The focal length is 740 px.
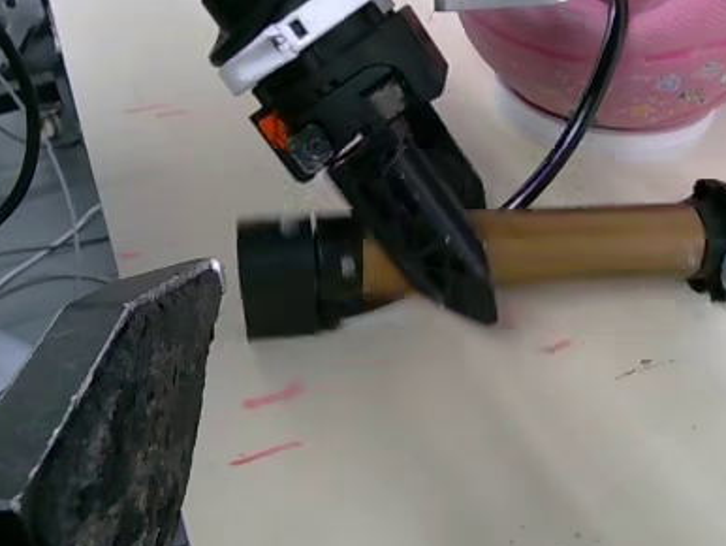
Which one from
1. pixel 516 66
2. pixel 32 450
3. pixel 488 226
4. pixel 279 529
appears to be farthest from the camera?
pixel 516 66

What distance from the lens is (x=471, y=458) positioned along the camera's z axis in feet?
0.732

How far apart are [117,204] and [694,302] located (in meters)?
0.239

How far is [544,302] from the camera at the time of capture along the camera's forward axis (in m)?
0.269

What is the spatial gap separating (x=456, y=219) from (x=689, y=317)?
0.097m

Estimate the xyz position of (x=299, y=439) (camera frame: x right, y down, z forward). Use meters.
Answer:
(-0.019, 0.051, 0.230)

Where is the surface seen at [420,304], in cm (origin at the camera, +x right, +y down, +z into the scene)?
(2.1, 1.1, 27.1)

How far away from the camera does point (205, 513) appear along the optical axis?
0.212 m

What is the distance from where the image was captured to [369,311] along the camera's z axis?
0.268 m

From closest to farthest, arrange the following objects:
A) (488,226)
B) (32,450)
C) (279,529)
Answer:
(32,450)
(279,529)
(488,226)

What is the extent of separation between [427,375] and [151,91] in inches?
9.50

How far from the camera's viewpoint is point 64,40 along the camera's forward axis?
450 millimetres

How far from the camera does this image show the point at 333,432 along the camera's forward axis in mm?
232

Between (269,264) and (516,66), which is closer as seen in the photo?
(269,264)

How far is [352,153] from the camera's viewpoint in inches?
9.15

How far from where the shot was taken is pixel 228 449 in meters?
0.229

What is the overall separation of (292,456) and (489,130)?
199mm

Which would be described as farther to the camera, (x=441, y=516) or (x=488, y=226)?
(x=488, y=226)

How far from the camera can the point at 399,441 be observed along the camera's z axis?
0.750ft

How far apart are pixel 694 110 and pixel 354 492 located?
0.216 metres

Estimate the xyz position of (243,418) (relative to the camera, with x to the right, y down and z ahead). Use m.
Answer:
(-0.037, 0.046, 0.237)

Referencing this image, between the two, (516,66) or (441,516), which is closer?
(441,516)

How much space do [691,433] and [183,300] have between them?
7.48 inches
